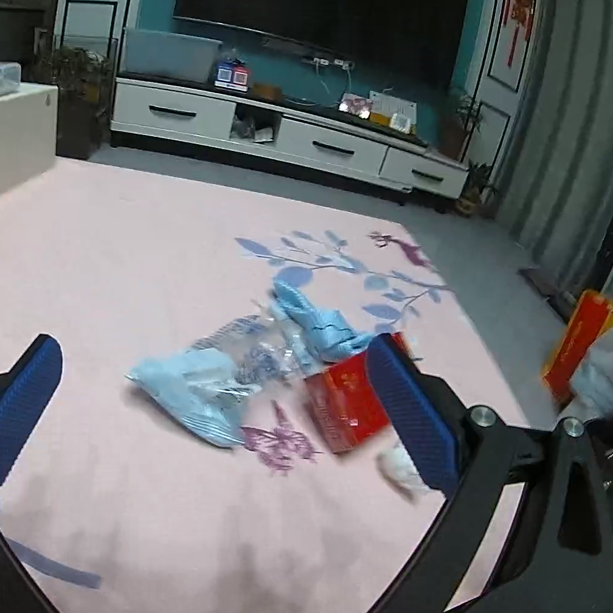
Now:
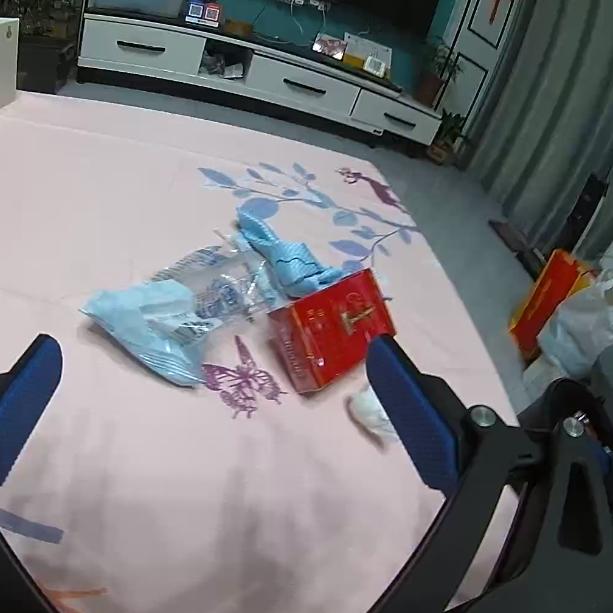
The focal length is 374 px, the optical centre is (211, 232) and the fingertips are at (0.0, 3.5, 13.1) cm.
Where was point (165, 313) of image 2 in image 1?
[207, 379]
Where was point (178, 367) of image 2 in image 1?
[218, 429]
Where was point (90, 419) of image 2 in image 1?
[132, 474]
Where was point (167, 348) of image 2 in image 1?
[208, 412]
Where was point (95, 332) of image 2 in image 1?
[139, 396]
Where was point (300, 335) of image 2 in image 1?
[334, 398]
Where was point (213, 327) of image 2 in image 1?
[253, 392]
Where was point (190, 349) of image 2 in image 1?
[229, 413]
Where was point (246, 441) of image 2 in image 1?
[281, 496]
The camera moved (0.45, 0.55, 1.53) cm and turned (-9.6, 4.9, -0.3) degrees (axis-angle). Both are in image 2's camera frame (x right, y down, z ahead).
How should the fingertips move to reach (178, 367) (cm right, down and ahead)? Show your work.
In image 1: (218, 429)
Lens distortion: too large to triangulate
Depth ≈ 19.3 cm
Right of the camera ≈ -1.8 cm
Down from the camera ≈ 7.3 cm
Offset = (right, down, depth) − fingertips = (-1.8, 7.3, 19.3) − (0.0, 3.5, 13.1) = (-1.8, 3.8, 6.2) cm
Between the fingers? no
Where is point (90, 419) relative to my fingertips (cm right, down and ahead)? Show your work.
In image 1: (132, 474)
Lens distortion: too large to triangulate
Depth ≈ 16.9 cm
Right of the camera ≈ -6.3 cm
Down from the camera ≈ 9.6 cm
Offset = (right, down, depth) − fingertips = (-6.3, 9.6, 16.9) − (0.0, 3.5, 13.1) = (-6.3, 6.1, 3.8) cm
Between the fingers? no
